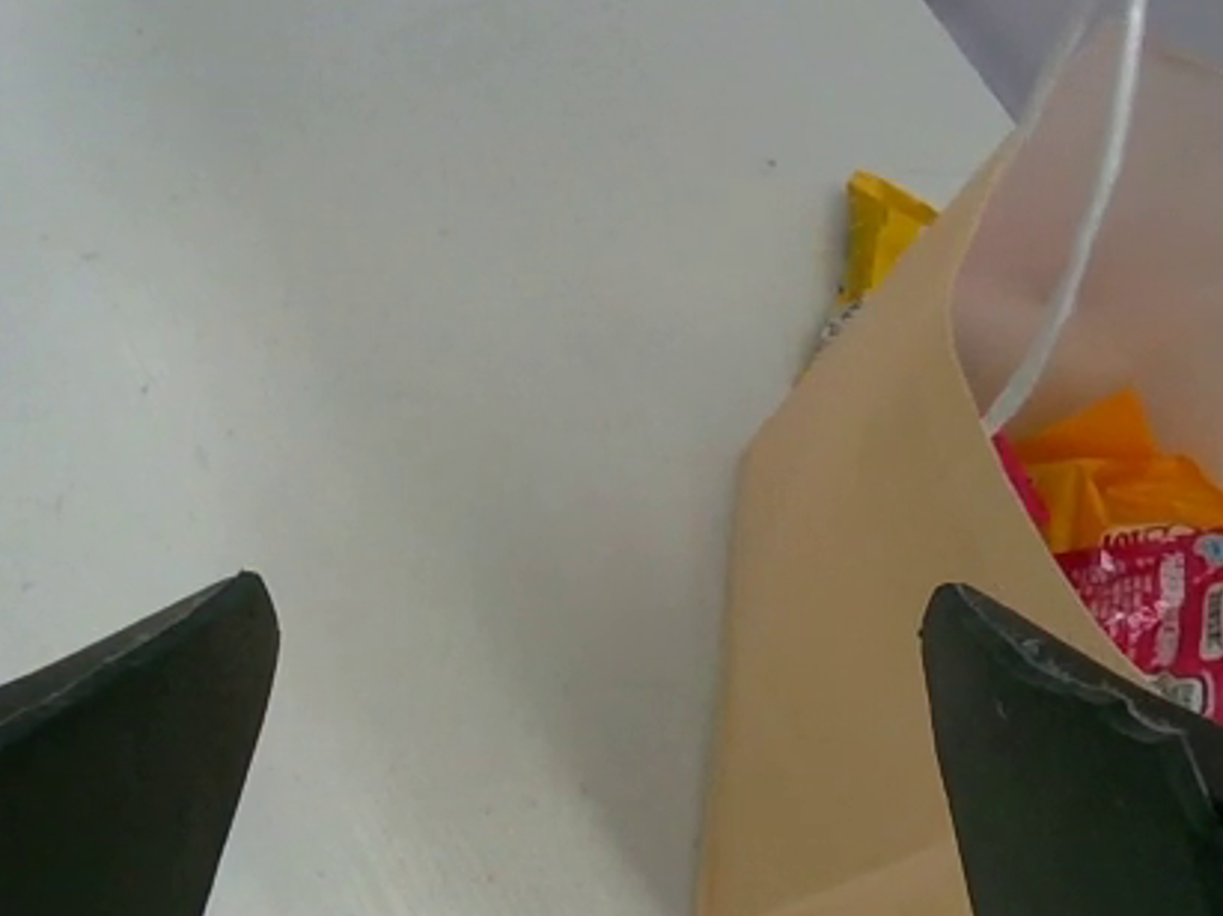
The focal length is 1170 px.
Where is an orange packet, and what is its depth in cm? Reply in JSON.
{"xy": [1120, 468], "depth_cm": 39.8}
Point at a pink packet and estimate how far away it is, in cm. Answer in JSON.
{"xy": [1197, 614], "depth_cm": 36.0}
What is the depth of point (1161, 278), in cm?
37.4
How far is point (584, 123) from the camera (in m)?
0.586
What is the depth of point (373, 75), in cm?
56.3
